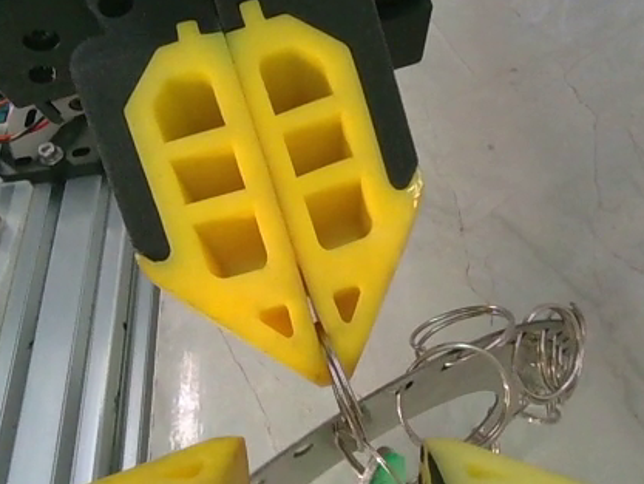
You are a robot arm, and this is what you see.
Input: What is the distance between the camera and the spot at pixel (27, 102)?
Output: approx. 13.0 cm
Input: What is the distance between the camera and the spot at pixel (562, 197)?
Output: approx. 29.7 cm
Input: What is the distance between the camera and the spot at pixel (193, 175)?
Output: approx. 10.2 cm
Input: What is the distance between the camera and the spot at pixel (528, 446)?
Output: approx. 23.7 cm
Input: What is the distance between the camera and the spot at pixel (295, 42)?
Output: approx. 10.0 cm
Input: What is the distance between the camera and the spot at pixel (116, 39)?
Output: approx. 10.3 cm
